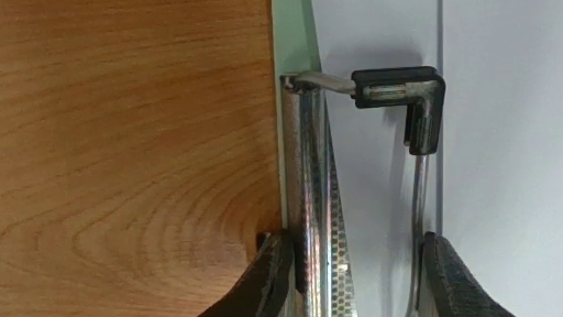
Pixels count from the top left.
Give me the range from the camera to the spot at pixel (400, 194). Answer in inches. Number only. 5.8
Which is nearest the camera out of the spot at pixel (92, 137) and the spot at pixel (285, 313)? spot at pixel (285, 313)
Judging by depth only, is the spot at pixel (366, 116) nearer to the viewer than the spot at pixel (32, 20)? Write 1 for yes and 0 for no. 0
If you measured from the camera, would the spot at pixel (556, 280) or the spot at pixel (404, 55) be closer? spot at pixel (404, 55)
